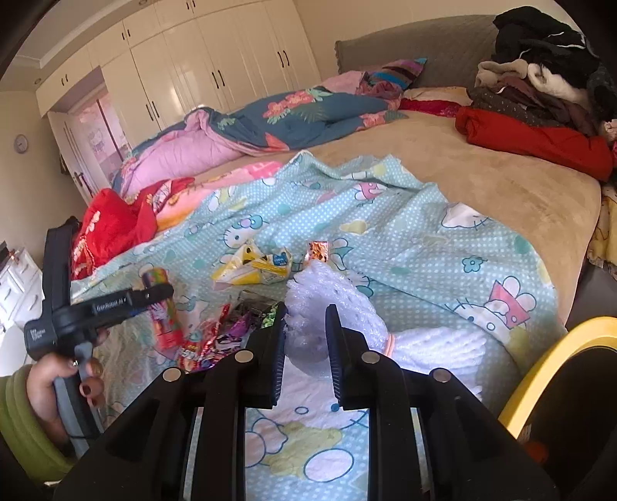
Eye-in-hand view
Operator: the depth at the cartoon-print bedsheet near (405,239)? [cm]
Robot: 25.4 cm
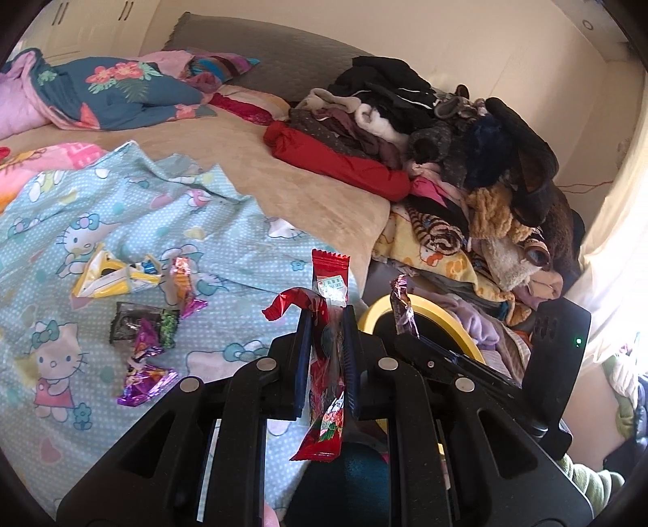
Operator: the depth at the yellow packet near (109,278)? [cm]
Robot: 19.4 cm
